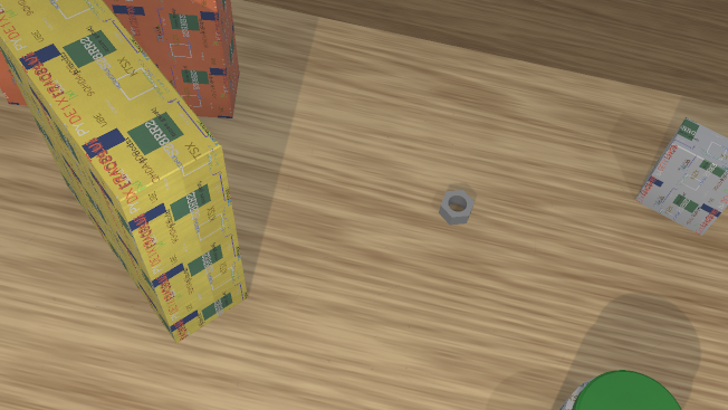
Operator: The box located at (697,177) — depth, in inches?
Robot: Around 25.3 in.
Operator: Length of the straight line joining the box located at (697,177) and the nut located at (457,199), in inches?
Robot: Around 7.8 in.
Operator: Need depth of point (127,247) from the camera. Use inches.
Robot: Around 21.1 in.
